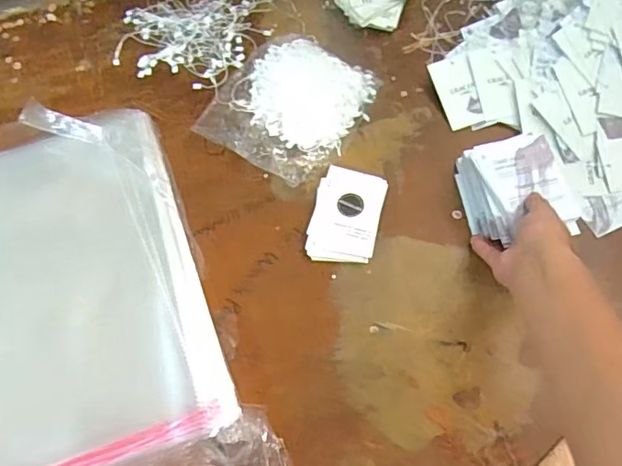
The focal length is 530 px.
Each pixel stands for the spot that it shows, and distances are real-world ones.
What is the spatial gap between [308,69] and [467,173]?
0.227 m

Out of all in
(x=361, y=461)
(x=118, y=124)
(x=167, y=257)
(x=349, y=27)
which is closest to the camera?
(x=361, y=461)

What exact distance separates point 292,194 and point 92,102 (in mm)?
286

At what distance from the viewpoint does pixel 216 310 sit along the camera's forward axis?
555 millimetres

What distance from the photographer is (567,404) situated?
0.338 metres

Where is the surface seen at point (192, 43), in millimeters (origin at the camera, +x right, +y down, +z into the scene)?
(-158, -252, 701)

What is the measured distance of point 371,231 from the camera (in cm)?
56.6

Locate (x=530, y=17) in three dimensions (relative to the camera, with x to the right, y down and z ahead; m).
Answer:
(0.269, -0.263, 0.647)

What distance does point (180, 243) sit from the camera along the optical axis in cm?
56.2

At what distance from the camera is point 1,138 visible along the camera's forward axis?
644mm

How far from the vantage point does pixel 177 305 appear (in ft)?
1.738

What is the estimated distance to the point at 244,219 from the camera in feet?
1.970

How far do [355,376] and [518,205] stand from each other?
235 mm

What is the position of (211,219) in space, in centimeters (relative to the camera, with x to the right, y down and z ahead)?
(-11.3, -1.5, 59.9)

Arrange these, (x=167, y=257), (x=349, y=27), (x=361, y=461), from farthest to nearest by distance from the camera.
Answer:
(x=349, y=27)
(x=167, y=257)
(x=361, y=461)

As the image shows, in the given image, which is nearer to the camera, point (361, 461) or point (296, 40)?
point (361, 461)

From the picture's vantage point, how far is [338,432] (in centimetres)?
50.2

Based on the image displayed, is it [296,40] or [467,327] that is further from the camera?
[296,40]

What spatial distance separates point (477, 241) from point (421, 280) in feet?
0.232

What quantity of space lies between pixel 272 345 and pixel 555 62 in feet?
1.489

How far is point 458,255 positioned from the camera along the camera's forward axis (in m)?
0.566

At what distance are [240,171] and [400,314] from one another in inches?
9.73

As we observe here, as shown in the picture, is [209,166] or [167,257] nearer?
[167,257]
